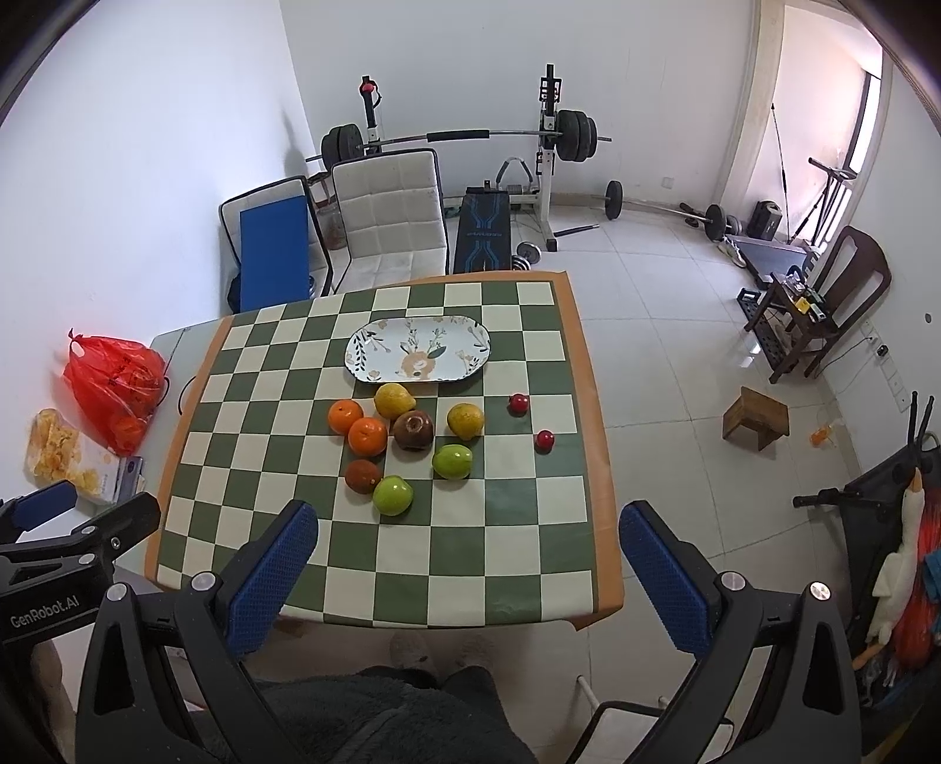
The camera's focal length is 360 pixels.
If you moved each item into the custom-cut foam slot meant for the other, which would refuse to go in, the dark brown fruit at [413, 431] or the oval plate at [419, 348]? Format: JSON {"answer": "the oval plate"}
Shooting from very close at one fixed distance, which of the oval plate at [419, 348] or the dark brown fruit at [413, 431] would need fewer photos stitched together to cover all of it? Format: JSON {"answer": "the dark brown fruit"}
